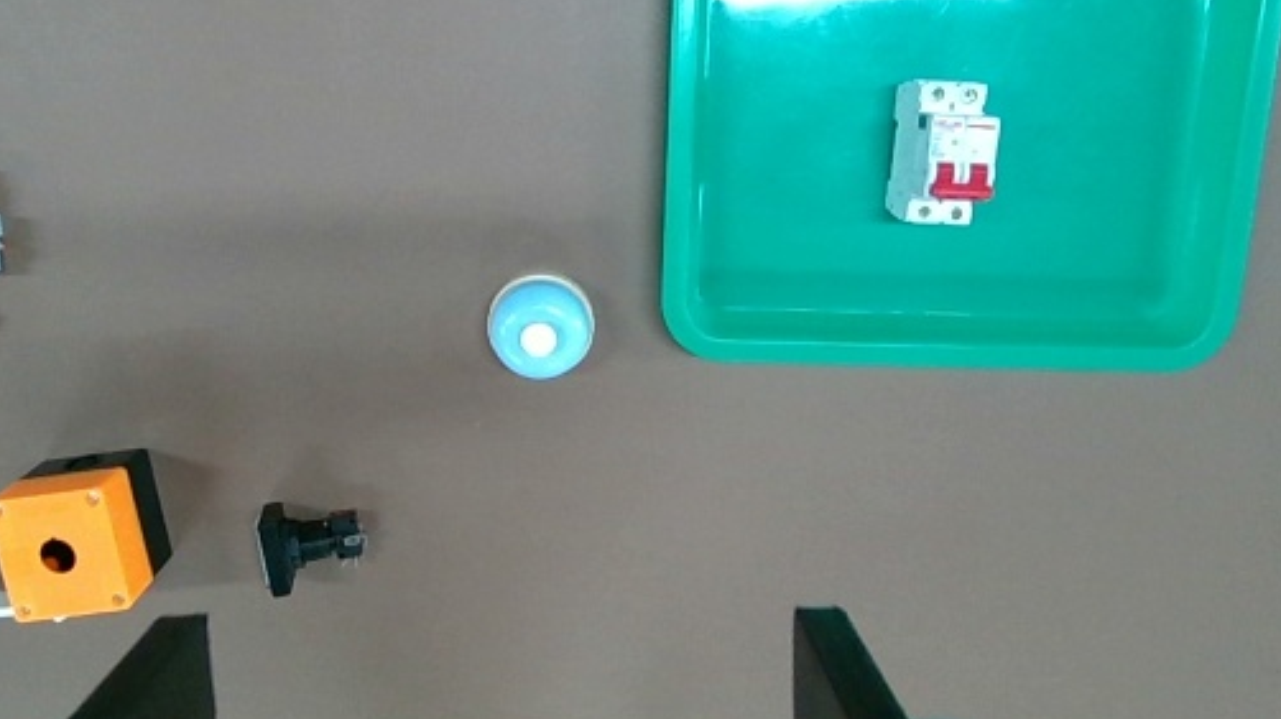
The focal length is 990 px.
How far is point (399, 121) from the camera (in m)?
0.58
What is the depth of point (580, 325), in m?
0.57
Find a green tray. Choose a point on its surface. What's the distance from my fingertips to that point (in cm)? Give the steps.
Where the fingertips would meet: pixel (502, 628), depth ≈ 16.4 cm
Green tray: pixel (766, 332), depth ≈ 57.9 cm
Ahead = object depth - fingertip depth = 57.9 - 16.4 = 41.5 cm
Right of the fingertips ≈ 12.7 cm
Down from the fingertips ≈ -2.3 cm
Straight-line distance = √(ahead² + right² + down²) = √(41.5² + 12.7² + (-2.3)²) = 43.5 cm
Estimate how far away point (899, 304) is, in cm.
59.4
